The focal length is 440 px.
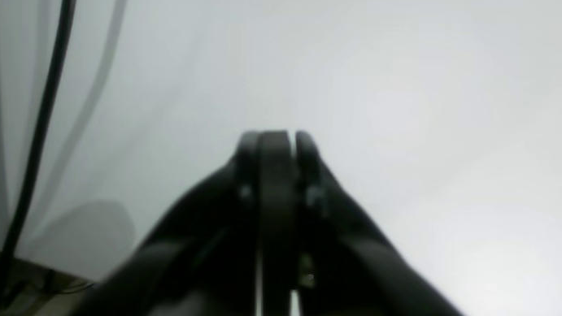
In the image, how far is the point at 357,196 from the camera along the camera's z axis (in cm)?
23.9

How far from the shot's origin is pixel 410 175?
24.4cm

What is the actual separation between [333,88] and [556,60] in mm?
134

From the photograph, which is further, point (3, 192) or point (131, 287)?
point (3, 192)

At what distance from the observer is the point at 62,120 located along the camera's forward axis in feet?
0.73

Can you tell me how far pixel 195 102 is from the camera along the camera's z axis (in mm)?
233

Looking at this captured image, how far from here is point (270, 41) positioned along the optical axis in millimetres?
241

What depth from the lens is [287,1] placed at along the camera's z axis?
0.801 feet

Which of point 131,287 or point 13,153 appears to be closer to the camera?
point 131,287

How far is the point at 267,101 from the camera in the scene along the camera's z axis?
238 mm

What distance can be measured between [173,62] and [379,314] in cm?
19.7

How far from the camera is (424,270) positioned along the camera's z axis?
0.786 feet

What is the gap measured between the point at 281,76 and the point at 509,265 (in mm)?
163

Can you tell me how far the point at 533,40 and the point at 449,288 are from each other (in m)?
0.15

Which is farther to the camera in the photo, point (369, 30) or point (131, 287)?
point (369, 30)

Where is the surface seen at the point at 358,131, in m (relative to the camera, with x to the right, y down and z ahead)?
(0.042, -0.015, 0.242)

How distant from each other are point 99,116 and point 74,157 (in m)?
0.02

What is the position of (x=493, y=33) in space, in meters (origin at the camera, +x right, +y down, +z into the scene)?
(0.122, -0.071, 0.257)

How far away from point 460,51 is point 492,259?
0.12m

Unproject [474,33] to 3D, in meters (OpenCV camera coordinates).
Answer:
(0.110, -0.071, 0.256)

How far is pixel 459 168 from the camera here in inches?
9.73
